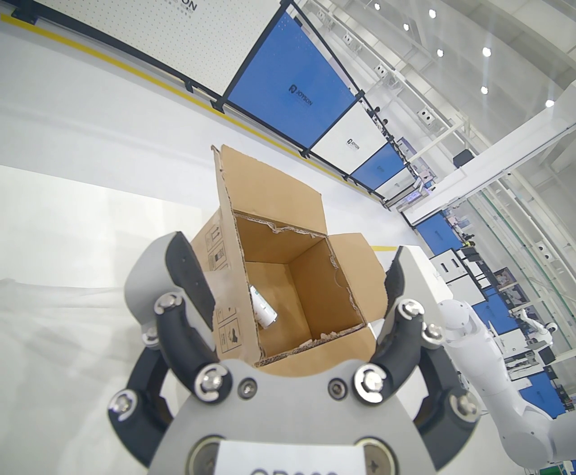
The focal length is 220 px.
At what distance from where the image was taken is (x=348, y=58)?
5042 mm

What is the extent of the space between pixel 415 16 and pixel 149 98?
644.0 cm

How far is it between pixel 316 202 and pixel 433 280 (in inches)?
65.18

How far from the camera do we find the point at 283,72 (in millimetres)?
2106

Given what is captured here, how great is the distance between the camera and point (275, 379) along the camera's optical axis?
6.0 cm

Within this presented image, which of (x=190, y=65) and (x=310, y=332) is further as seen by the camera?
(x=190, y=65)

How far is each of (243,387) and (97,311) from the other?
35.8 centimetres

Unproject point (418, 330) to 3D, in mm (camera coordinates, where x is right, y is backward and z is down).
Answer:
(45, -77, 34)

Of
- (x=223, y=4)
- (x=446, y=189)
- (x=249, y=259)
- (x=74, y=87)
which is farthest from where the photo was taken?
(x=446, y=189)

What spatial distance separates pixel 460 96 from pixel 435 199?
2.718 m

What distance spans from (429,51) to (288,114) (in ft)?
17.310

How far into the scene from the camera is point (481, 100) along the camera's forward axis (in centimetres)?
482.5

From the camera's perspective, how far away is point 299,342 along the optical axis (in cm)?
50.0

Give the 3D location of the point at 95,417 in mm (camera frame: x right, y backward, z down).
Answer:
(-239, -233, 215)

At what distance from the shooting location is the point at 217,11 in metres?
1.516

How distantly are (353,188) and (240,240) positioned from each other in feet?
13.572

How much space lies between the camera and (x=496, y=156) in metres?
4.242

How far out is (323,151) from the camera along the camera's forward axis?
3327mm

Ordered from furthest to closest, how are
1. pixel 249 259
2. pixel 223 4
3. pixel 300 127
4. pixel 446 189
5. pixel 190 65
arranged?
pixel 446 189, pixel 300 127, pixel 190 65, pixel 223 4, pixel 249 259

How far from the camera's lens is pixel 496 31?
3.738 m

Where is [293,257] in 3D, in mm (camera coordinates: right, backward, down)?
(-1, -588, 55)

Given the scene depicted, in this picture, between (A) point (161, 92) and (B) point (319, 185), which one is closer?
(A) point (161, 92)

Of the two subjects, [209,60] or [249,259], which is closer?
[249,259]
